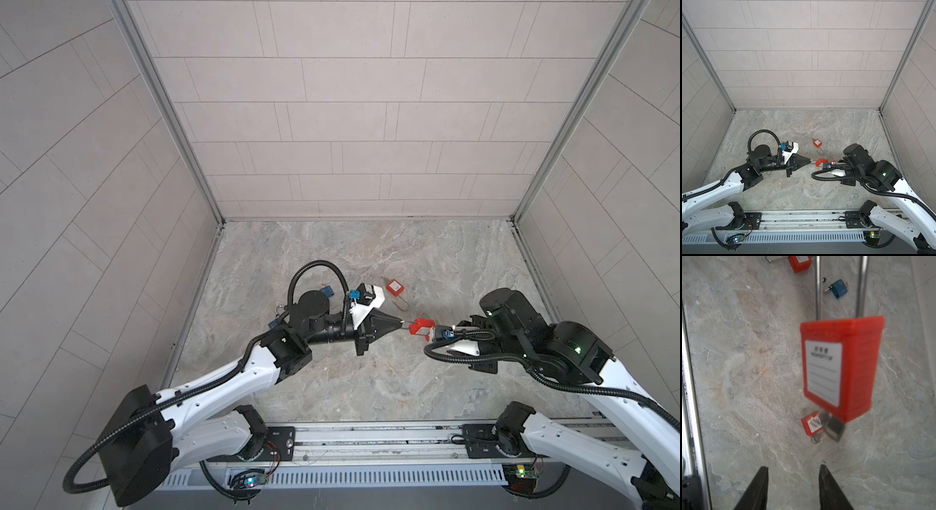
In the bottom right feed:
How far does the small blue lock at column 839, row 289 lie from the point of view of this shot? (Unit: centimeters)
roughly 41.2cm
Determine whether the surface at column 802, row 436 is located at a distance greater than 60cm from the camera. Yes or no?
no
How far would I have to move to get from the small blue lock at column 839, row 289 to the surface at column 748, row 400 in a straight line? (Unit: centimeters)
roughly 36.1cm
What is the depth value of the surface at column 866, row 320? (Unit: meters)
roughly 0.070m
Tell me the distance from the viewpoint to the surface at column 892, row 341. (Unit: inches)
roughly 19.8in
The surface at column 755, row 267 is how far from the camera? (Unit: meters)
roughly 0.331m
